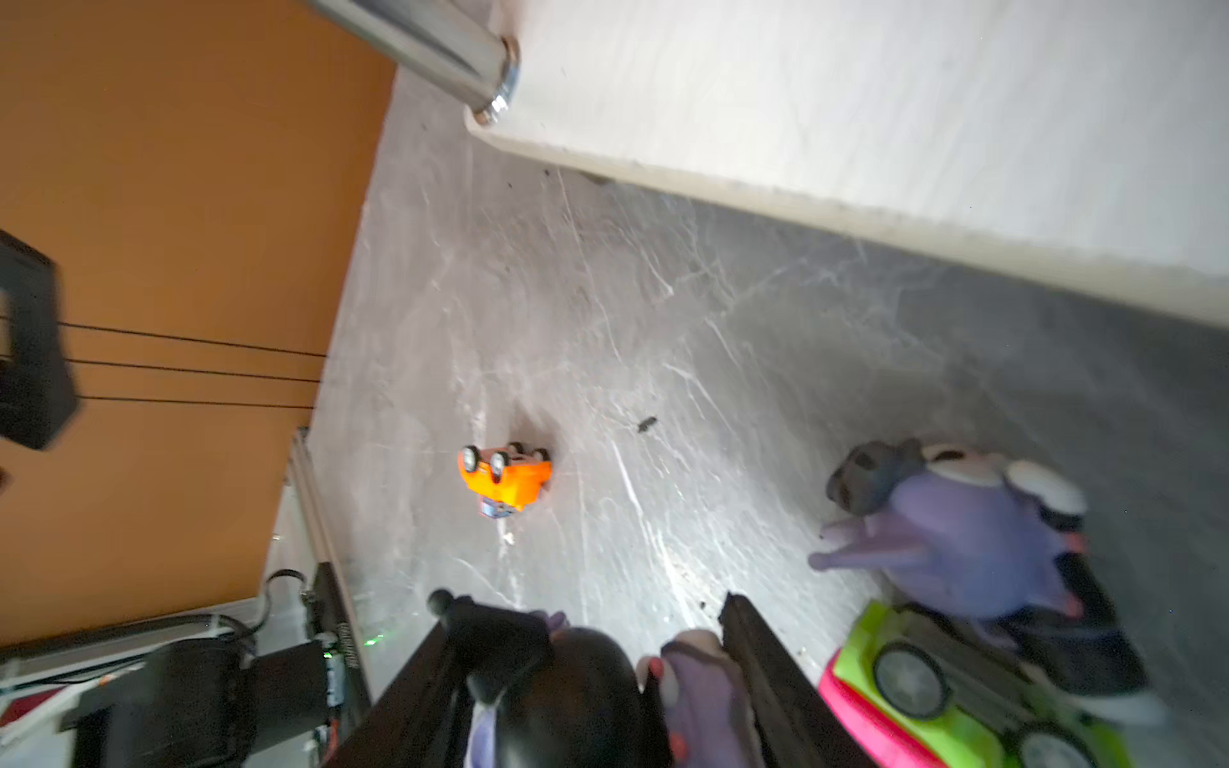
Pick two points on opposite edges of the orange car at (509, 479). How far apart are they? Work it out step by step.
Real span ≈ 4.4 cm
Edge pixels: (466, 483), (550, 476)
Apparent span = √((550 - 466)² + (483 - 476)²) = 84 px
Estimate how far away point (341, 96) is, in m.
0.46
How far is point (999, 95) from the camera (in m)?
0.06
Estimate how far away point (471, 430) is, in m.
0.28
